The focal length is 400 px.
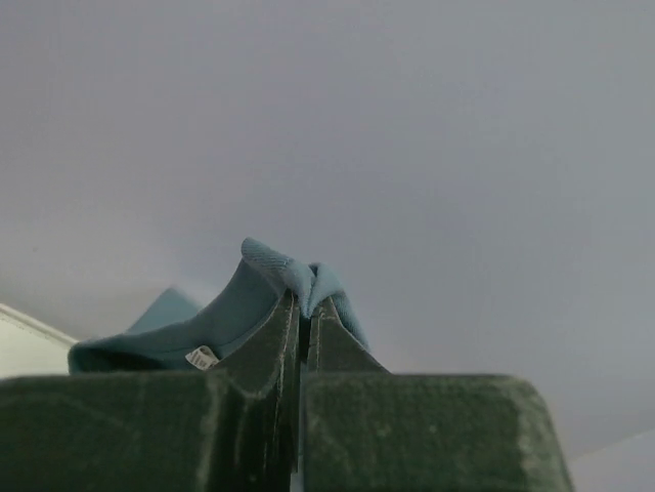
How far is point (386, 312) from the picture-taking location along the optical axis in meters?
0.565

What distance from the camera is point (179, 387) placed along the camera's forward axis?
3.4 cm

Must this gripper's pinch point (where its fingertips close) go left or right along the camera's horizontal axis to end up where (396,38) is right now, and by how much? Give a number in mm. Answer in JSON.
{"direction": "right", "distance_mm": 66}

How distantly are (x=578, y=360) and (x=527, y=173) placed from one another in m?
0.352

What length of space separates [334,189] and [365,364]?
380 mm

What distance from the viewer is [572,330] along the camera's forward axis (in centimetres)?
57.0

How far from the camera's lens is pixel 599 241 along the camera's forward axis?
1.559 feet

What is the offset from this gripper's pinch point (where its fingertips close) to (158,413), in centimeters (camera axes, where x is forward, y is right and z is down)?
(-11.7, -0.8, -0.6)

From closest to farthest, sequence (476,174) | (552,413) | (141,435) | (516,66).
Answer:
1. (141,435)
2. (516,66)
3. (476,174)
4. (552,413)

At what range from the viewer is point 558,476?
30 millimetres

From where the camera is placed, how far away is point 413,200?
45.4 cm

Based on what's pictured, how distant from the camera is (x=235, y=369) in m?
0.079

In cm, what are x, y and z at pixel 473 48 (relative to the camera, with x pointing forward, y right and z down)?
(35.8, 12.9, -18.2)

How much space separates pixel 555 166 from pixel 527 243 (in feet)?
0.331

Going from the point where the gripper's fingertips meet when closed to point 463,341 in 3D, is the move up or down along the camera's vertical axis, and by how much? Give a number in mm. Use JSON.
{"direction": "down", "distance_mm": 116}

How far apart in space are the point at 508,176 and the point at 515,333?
260 millimetres

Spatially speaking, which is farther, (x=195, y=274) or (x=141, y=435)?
(x=195, y=274)

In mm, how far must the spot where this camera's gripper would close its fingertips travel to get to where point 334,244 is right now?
349

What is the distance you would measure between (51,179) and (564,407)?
33.00 inches

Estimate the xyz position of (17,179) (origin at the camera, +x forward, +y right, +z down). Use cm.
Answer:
(46.1, -36.3, -8.2)

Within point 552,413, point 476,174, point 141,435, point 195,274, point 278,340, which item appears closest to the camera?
point 141,435

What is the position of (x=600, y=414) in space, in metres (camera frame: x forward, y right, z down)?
(0.692, 0.472, 0.285)

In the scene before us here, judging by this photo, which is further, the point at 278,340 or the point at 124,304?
the point at 124,304

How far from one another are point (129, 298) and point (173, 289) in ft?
0.238

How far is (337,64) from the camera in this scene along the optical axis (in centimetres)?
37.0

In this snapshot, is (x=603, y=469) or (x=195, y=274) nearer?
(x=195, y=274)

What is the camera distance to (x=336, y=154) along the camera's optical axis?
425 mm
